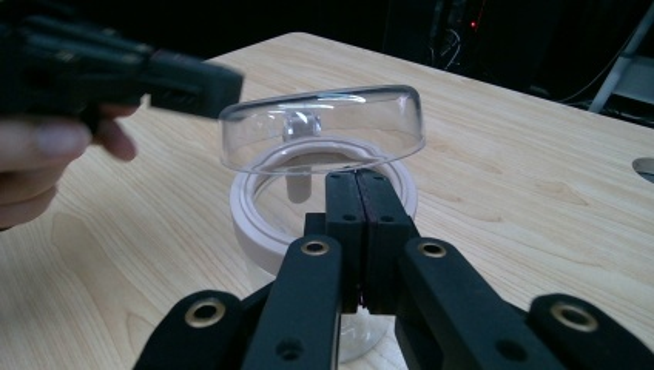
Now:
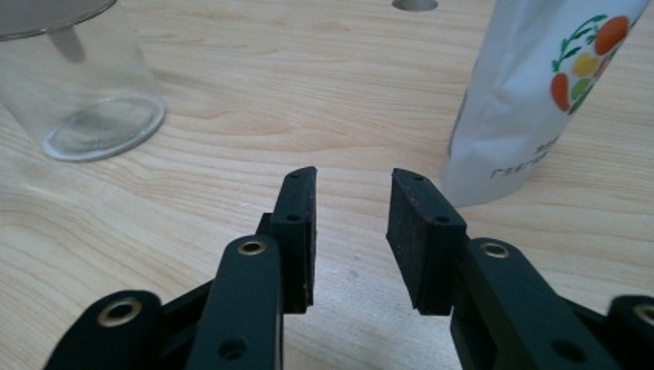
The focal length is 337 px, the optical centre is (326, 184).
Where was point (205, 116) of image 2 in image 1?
hidden
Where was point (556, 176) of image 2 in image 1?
out of view
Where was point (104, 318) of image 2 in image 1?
on the gripper
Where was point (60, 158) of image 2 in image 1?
hidden
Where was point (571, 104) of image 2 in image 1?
out of view
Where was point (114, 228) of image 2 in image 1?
out of view
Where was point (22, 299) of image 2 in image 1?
out of view
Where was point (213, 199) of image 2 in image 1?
out of view
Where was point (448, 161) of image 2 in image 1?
out of view
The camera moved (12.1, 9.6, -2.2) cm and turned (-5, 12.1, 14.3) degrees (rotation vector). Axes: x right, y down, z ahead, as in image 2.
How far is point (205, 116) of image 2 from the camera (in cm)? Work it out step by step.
Match in image 1: hidden, so can't triangulate
Depth by eye ≈ 23.0 cm
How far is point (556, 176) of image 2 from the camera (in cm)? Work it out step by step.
Match in image 1: out of view, so can't triangulate
Depth by eye ≈ 17.6 cm
